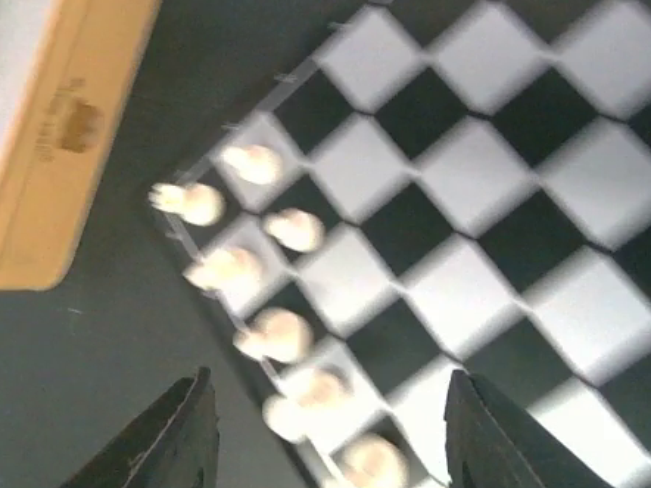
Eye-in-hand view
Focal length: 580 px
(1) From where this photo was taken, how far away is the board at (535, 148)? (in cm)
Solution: 20.6
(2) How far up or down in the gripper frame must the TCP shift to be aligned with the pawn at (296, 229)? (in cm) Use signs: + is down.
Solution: 3.8
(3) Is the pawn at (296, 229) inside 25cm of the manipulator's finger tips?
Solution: Yes.
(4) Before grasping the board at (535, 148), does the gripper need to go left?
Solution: No.
